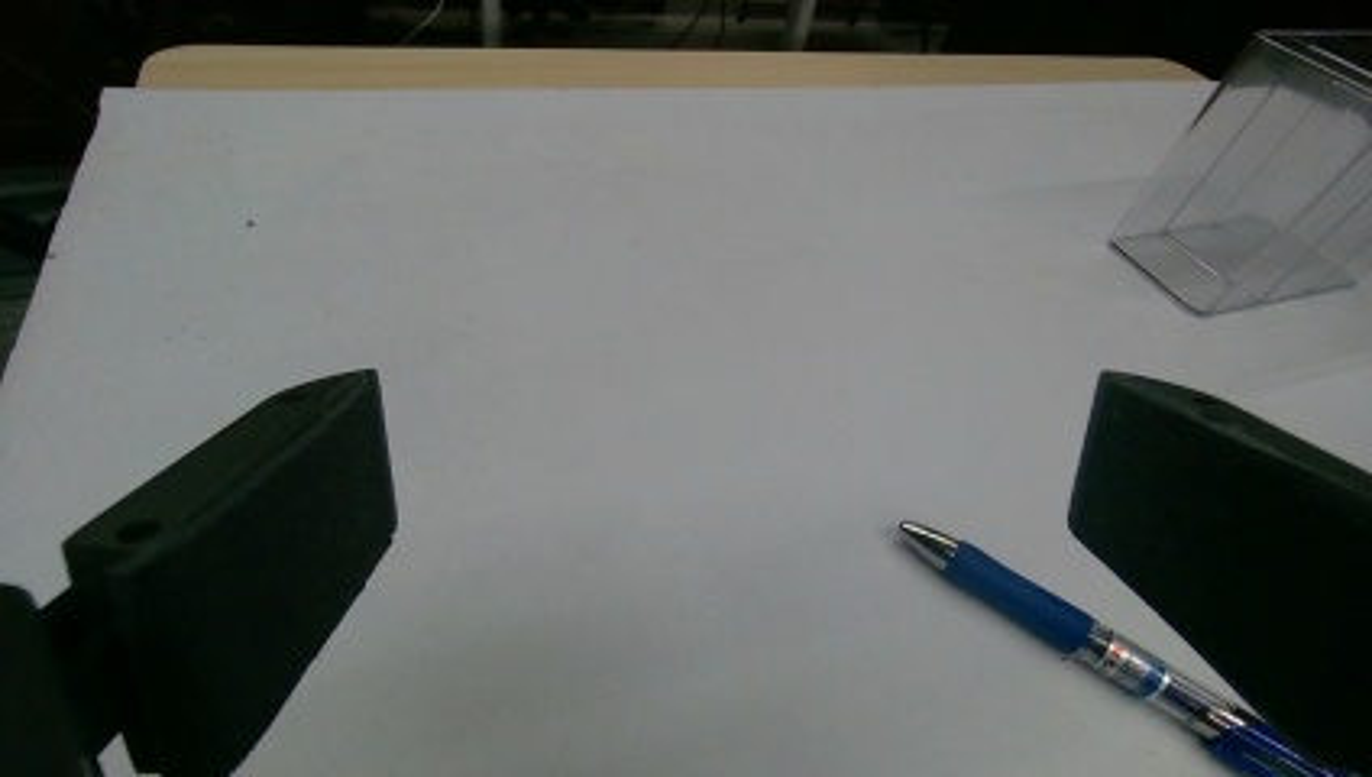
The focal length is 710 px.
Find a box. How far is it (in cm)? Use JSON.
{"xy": [1263, 179], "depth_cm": 29.3}
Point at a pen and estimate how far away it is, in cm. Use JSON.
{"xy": [1069, 623], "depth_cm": 18.9}
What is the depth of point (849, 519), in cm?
21.3
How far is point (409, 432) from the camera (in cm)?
20.8
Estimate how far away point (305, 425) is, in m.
0.073
